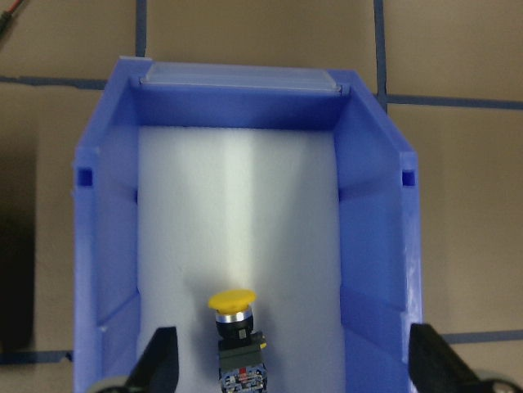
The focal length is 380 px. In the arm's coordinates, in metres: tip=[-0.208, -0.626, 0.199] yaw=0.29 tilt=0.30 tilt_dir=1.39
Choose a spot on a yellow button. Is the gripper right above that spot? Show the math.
Yellow button: at (230, 302)
Spot straight below the gripper: (255, 299)
Gap right in the picture ≈ -0.019 m
Gap up in the picture ≈ -0.001 m
Picture right, in the arm's axes = (cos(yaw), sin(yaw)) = (cos(0.29), sin(0.29)) = (0.958, 0.286)
Picture up, in the arm's axes = (-sin(yaw), cos(yaw)) = (-0.286, 0.958)
Move = gap right * picture right + gap up * picture up = -0.019 * (0.958, 0.286) + (-0.001) * (-0.286, 0.958) = (-0.018, -0.006) m
Target = tip + move = (-0.208, -0.626) + (-0.018, -0.006) = (-0.226, -0.632) m
Distance to move = sqrt((-0.018)^2 + (-0.006)^2) = 0.019 m
Lined up (within 0.02 m)? 0.019 < 0.02, so yes
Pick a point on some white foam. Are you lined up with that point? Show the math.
White foam: at (239, 204)
Spot straight below the gripper: (255, 299)
Gap right in the picture ≈ -0.010 m
Gap up in the picture ≈ 0.078 m
Picture right, in the arm's axes = (cos(yaw), sin(yaw)) = (cos(0.29), sin(0.29)) = (0.958, 0.286)
Picture up, in the arm's axes = (-sin(yaw), cos(yaw)) = (-0.286, 0.958)
Move = gap right * picture right + gap up * picture up = -0.010 * (0.958, 0.286) + 0.078 * (-0.286, 0.958) = (-0.032, 0.072) m
Target = tip + move = (-0.208, -0.626) + (-0.032, 0.072) = (-0.240, -0.554) m
Distance to move = sqrt((-0.032)^2 + 0.072^2) = 0.079 m
Lined up (within 0.02 m)? 0.079 >= 0.02, so no
